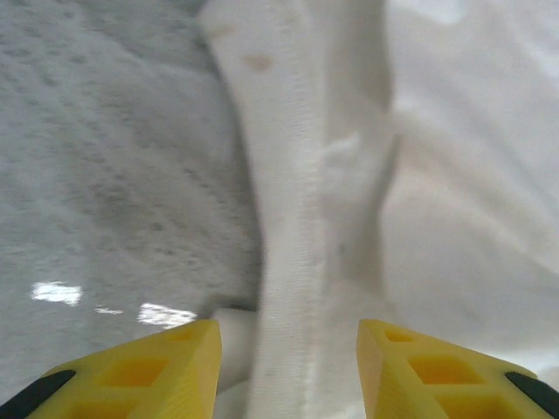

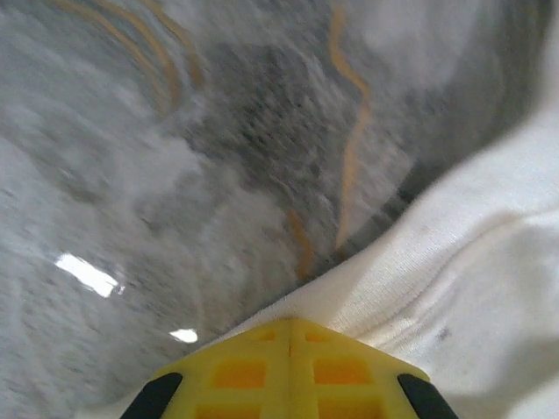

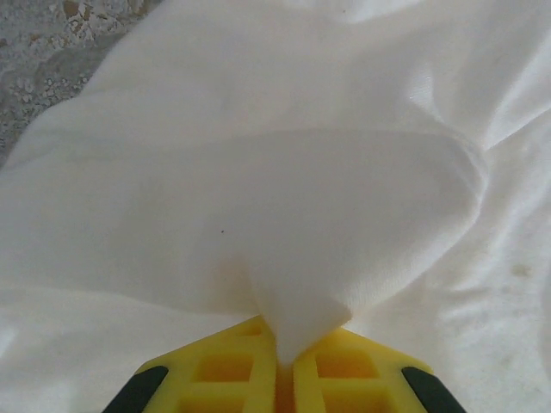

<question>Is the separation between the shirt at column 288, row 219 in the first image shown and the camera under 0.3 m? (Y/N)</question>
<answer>Y</answer>
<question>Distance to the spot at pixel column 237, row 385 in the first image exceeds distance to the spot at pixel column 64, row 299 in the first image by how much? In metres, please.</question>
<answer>about 0.029 m</answer>
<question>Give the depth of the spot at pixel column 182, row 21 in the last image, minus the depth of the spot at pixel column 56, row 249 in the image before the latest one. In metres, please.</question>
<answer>0.027 m</answer>
